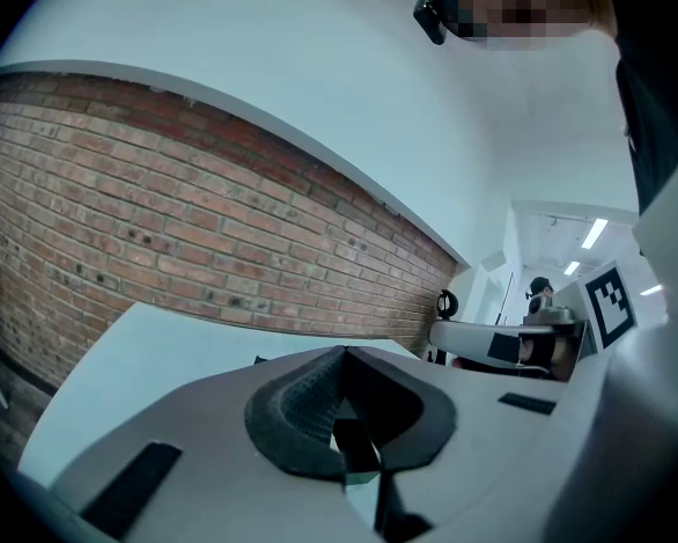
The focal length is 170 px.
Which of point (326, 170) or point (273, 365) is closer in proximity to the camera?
point (273, 365)

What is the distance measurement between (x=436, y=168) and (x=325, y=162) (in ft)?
1.981

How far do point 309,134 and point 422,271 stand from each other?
100.2 centimetres

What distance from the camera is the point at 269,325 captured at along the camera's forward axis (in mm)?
640

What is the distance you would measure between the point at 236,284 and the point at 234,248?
12.2 cm

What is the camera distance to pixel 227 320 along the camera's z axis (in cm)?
55.4

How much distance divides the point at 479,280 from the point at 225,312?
1758 mm

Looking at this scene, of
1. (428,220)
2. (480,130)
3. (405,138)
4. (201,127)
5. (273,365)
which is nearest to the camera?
(273,365)

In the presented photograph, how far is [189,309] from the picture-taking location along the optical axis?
1.575 feet

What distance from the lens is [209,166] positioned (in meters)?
0.417

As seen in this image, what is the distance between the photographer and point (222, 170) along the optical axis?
44.1 cm

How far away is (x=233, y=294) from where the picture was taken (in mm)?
550

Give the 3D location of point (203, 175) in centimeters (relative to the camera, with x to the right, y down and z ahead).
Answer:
(-42.2, -29.0, 41.5)

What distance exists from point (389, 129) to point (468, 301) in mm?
1329

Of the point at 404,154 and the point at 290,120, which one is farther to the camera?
the point at 404,154

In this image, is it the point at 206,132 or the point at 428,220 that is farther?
the point at 428,220

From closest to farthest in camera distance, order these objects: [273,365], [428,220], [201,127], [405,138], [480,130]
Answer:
1. [273,365]
2. [201,127]
3. [405,138]
4. [428,220]
5. [480,130]

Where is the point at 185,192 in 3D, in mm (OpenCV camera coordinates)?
(-469, -232, 402)

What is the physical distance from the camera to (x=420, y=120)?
0.620 meters

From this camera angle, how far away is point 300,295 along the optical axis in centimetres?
68.2

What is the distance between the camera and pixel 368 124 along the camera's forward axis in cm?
50.2

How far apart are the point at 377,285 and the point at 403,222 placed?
1.198 feet

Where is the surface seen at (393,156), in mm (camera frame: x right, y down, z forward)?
(217, -453, 591)
